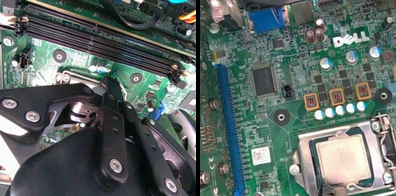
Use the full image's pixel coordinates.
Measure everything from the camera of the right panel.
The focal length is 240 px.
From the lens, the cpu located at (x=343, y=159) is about 16.0 centimeters away.
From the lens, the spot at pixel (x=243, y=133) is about 17.8 centimeters away.
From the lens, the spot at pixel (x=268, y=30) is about 18.3 centimeters away.
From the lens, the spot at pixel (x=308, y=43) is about 17.8 centimeters away.
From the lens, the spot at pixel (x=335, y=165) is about 16.0 centimeters away.
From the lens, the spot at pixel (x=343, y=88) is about 17.1 centimeters away.
